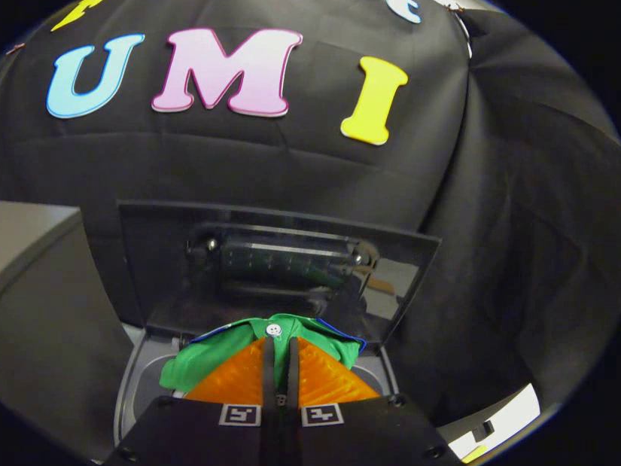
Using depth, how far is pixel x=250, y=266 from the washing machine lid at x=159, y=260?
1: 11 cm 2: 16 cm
1
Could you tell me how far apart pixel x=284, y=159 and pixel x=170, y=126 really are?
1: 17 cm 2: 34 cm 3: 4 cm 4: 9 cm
2
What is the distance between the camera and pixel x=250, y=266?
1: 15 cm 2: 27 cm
2
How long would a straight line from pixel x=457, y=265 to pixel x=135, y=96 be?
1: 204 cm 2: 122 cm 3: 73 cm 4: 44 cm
2
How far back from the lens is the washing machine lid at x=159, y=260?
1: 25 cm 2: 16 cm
1
